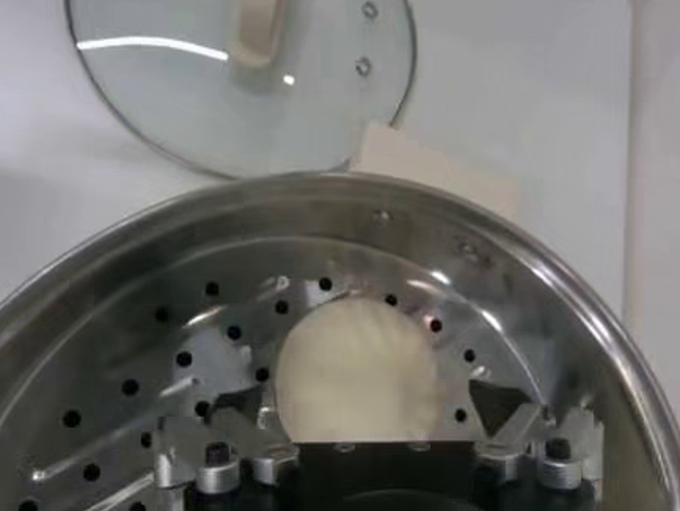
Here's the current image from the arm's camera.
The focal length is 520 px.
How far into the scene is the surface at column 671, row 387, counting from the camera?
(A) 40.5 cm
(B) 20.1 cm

A

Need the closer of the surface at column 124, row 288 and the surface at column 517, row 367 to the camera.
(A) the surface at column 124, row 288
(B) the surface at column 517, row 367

A

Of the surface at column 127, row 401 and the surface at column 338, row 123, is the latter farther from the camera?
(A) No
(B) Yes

B

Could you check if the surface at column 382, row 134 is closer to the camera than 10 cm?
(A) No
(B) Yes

A

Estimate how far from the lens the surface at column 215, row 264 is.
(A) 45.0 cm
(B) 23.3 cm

B

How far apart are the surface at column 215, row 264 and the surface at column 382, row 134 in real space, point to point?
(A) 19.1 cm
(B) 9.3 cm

B

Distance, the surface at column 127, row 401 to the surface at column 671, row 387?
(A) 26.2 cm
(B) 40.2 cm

B

